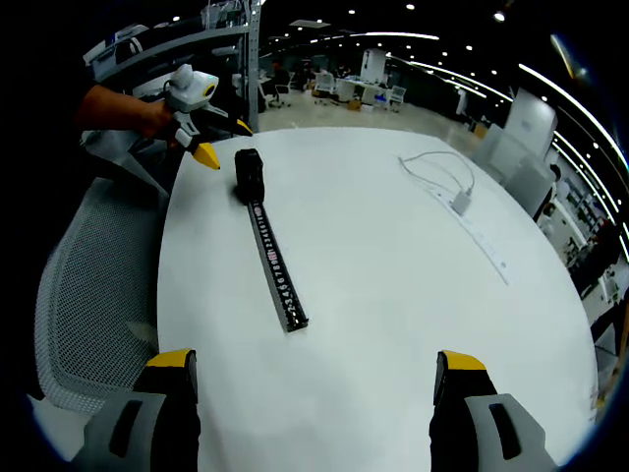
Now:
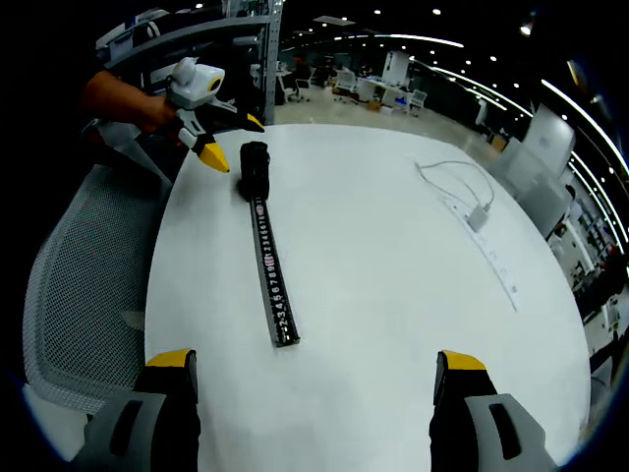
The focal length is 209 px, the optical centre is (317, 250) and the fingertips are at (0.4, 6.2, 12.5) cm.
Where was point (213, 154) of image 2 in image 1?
[206, 153]
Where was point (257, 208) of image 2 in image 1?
[255, 210]
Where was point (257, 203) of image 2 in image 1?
[255, 205]
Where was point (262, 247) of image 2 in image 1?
[264, 243]
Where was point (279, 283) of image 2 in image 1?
[284, 274]
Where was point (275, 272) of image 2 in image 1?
[279, 265]
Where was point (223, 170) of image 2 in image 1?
[215, 168]
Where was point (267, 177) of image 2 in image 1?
[262, 181]
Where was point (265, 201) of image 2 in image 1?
[262, 203]
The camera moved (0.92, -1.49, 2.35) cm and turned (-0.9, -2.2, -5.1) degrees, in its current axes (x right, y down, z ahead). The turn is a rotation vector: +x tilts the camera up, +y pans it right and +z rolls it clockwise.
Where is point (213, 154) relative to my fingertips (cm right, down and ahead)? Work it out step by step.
Match in image 1: (206, 153)
Lens distortion: too large to triangulate
Depth by eye ≈ 22.7 cm
Right of the camera ≈ -13.5 cm
Down from the camera ≈ -12.5 cm
Offset = (right, down, depth) - fingertips = (-13.5, -12.5, 22.7) - (0.4, 6.2, 12.5) = (-13.9, -18.7, 10.2) cm
Is that point where the fingertips would close? no
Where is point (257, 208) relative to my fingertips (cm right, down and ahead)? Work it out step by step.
Match in image 1: (255, 210)
Lens distortion: small
With the camera's turn undone = (255, 210) rotated by (0.9, 2.2, 5.1) degrees = (267, 202)
Parallax in x = 267 - 257 = 10 px
Pixels from centre = 267 - 317 = -50 px
Depth = (focal length * move right - pixels from centre * move ahead) / parallax = (209 * 0.92 - (-50) * 2.35) / 10 = (192.28 - (-117.5)) / 10 = 309.78 / 10 = 31.0 cm
Right of the camera ≈ -9.2 cm
Down from the camera ≈ -6.5 cm
Offset = (right, down, depth) - fingertips = (-9.2, -6.5, 31.0) - (0.4, 6.2, 12.5) = (-9.6, -12.7, 18.5) cm
Is that point where the fingertips would close? no
